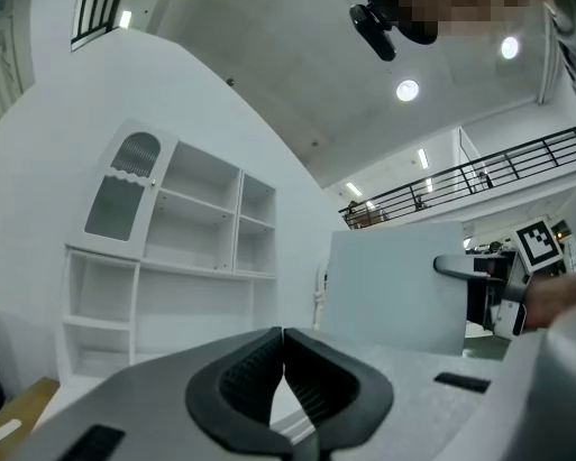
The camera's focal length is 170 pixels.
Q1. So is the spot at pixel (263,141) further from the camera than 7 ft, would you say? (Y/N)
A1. N

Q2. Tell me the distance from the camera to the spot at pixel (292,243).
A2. 5.0 ft

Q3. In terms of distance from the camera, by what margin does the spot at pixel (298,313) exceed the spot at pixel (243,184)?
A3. 0.9 ft

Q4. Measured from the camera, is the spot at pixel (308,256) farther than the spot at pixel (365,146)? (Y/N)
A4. N

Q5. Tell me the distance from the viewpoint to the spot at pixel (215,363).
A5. 0.2 ft

